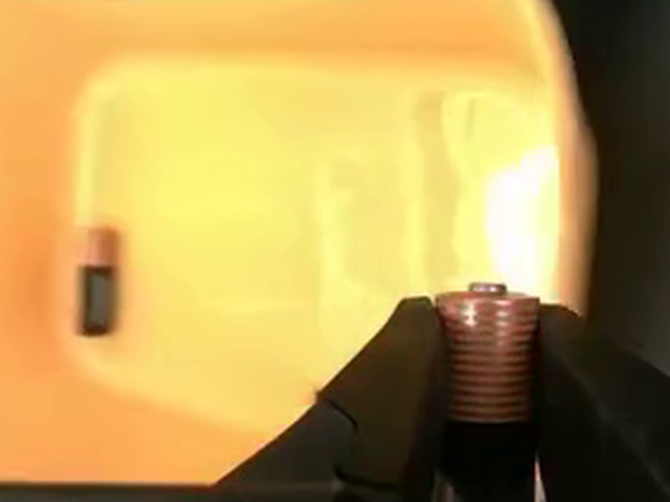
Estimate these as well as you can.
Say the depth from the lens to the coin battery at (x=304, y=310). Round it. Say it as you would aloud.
Not visible
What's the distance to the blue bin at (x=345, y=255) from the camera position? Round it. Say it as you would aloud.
No blue bin visible
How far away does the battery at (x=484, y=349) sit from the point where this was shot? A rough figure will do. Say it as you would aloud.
Ninety-eight millimetres
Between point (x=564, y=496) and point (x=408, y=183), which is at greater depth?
Point (x=408, y=183)
